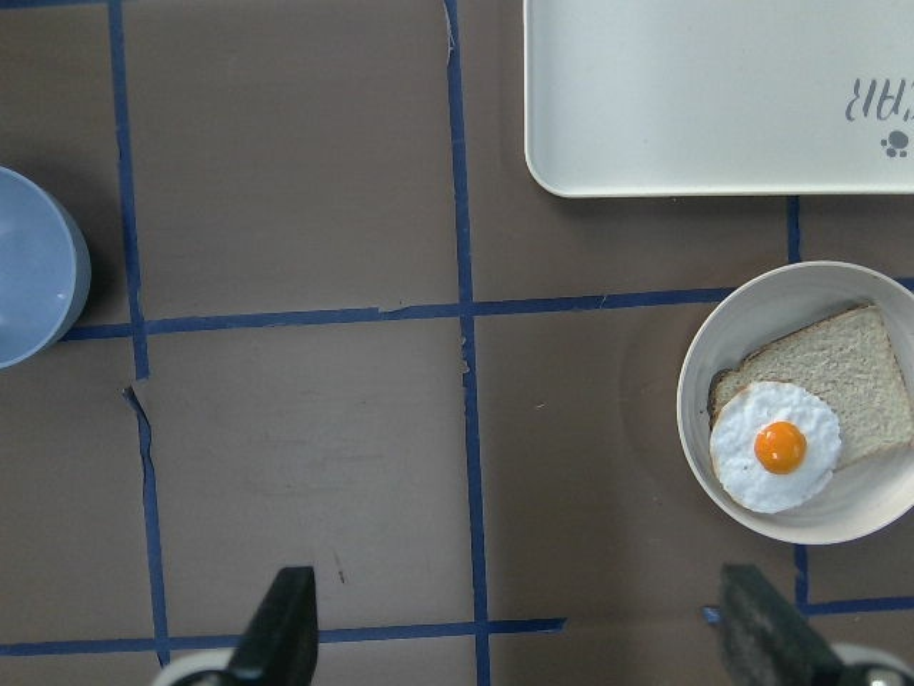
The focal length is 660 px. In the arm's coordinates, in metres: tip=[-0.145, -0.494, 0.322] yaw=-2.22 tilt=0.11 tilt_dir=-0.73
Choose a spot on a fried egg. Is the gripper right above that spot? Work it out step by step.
Fried egg: pixel (776, 435)
Where the gripper would land: (478, 420)
Offset right in the picture ≈ 0.204 m
Offset up in the picture ≈ -0.011 m
Picture right, in the arm's axes = (cos(yaw), sin(yaw)) = (cos(-2.22), sin(-2.22)) = (-0.605, -0.797)
Picture up, in the arm's axes = (-sin(yaw), cos(yaw)) = (0.797, -0.605)
Move = offset right × picture right + offset up × picture up = 0.204 × (-0.605, -0.797) + (-0.011) × (0.797, -0.605) = (-0.132, -0.156) m
New position = tip + move = (-0.145, -0.494) + (-0.132, -0.156) = (-0.277, -0.650) m
Length of the move = √((-0.132)² + (-0.156)²) = 0.204 m
Lined up (within 0.02 m)? 0.204 ≥ 0.02, so no
